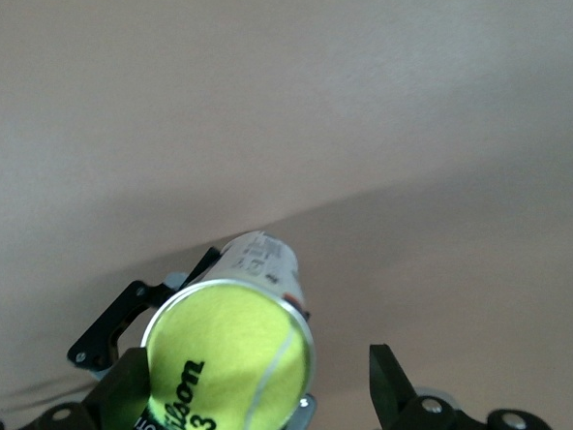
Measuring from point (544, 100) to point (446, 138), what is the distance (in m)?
0.10

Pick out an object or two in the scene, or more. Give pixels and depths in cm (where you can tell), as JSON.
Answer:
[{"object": "clear can", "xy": [258, 258]}, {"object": "yellow tennis ball", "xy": [229, 364], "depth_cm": 14.4}]

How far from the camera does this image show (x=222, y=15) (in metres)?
0.32

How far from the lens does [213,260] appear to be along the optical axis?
11.46 inches

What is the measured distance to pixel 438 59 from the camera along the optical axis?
34.0 cm

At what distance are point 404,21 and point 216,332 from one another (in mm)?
315

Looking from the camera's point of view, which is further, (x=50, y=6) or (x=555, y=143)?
(x=555, y=143)

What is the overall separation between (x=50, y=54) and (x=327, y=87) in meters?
0.24

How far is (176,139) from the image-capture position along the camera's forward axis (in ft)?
1.12

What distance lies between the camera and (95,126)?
33.4 centimetres

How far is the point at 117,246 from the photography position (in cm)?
35.7

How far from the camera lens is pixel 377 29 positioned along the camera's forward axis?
33.1 cm

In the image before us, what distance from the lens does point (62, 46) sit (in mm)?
318

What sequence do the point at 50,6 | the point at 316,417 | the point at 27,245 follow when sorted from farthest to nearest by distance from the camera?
1. the point at 316,417
2. the point at 27,245
3. the point at 50,6

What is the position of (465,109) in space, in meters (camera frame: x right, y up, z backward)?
(0.168, 0.099, -0.350)

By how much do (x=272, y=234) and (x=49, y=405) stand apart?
11.65 inches

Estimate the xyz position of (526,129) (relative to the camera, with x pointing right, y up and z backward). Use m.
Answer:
(0.230, 0.082, -0.357)

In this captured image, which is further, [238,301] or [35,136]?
[35,136]
